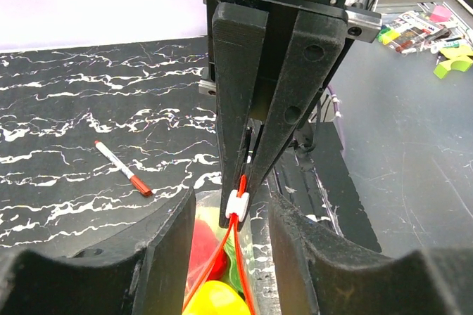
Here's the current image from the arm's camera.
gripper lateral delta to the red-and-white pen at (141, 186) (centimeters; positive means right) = -13.9
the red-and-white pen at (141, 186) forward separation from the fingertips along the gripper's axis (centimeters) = 18.3
